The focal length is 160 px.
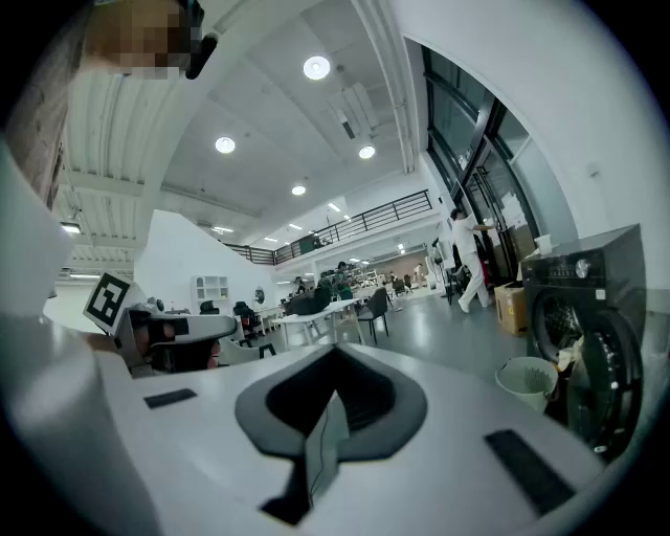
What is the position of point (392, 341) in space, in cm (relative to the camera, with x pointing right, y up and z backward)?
(82.9, -109.5, -206.6)

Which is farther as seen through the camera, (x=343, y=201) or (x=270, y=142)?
(x=343, y=201)

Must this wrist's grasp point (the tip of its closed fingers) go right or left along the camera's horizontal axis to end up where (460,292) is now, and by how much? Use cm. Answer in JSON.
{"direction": "right", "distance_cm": 293.7}

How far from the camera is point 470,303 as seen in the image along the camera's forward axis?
2513mm

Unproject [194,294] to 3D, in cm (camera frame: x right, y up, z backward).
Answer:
(-303.3, -62.5, -271.8)

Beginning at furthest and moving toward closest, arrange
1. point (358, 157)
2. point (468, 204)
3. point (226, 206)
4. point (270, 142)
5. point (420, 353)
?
point (226, 206) > point (358, 157) > point (270, 142) > point (468, 204) > point (420, 353)

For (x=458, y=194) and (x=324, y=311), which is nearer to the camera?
(x=324, y=311)

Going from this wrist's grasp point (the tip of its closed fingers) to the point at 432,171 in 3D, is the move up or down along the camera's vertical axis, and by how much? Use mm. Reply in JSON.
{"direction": "up", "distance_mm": 2881}

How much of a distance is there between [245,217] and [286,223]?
72.22 inches

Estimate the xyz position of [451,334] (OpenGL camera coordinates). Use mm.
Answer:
(1521, -891, -1672)

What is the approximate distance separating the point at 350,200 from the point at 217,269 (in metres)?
5.285

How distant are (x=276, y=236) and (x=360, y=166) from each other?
465.2 centimetres

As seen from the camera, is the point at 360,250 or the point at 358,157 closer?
the point at 358,157

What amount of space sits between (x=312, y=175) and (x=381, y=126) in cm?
280.1

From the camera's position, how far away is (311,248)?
21.267 feet

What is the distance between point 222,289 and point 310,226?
4.406 meters

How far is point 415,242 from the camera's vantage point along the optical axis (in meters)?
5.433

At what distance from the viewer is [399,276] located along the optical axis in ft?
18.384

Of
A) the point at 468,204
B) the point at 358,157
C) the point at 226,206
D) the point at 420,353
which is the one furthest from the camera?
the point at 226,206

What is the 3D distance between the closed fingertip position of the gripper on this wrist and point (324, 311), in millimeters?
1674

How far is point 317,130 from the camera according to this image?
3.554 m

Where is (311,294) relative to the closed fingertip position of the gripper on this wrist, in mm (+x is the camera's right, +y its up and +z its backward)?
(-236, -252, -1531)

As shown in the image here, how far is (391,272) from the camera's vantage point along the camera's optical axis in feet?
18.820

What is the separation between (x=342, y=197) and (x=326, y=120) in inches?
127.69

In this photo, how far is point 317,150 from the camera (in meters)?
4.213

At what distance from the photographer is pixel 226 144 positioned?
3.163 metres

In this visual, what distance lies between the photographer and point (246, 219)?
6.296 metres
